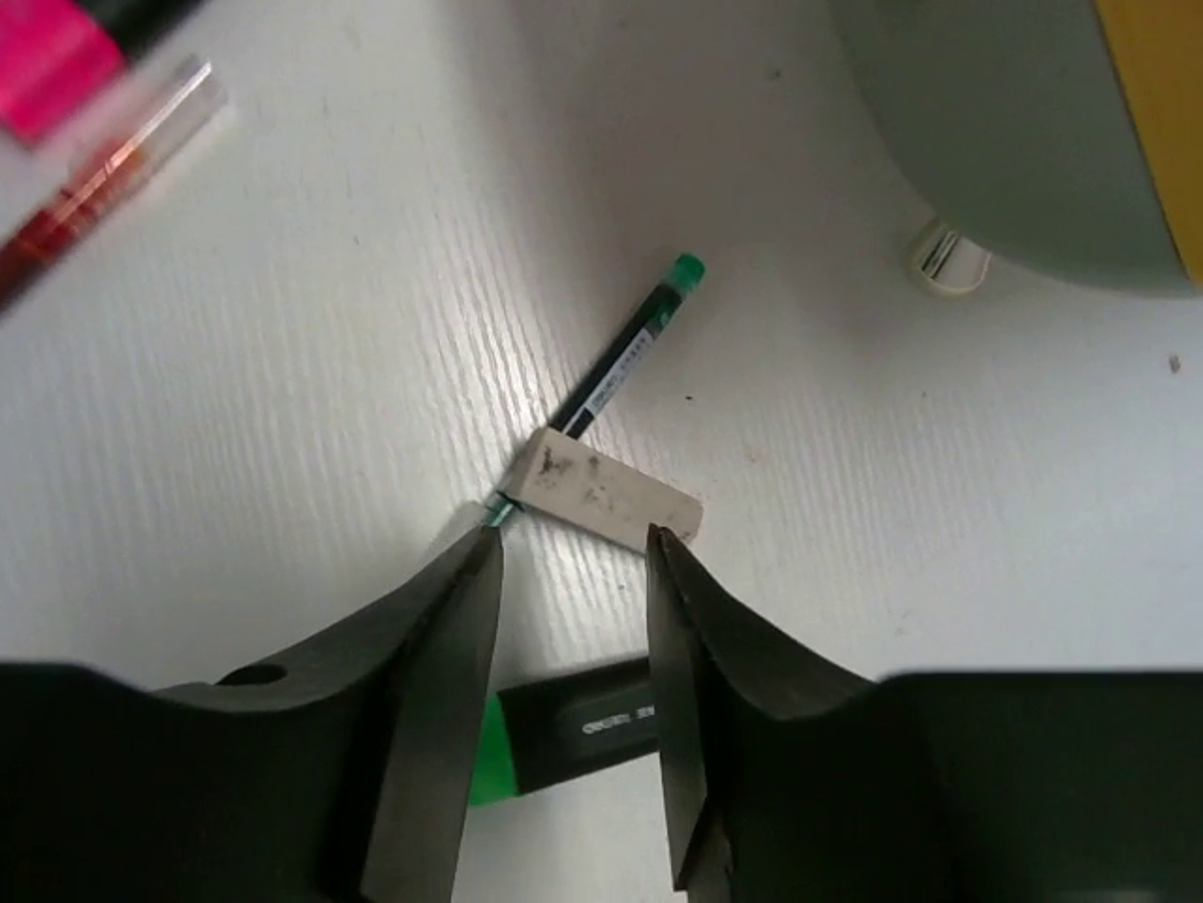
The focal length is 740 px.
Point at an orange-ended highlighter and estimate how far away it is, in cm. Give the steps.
Location: (119, 168)
Edges: (83, 166), (118, 202)
Size in the image = √((118 - 83)² + (202 - 166)²) = 50 px
Actual size ≈ 1.3 cm
Distance from the camera = focal length × actual size / size in the image = 740 × 1.3 / 50 = 19.2 cm
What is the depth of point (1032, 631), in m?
0.249
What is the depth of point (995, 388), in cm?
25.4
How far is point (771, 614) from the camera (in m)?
0.225
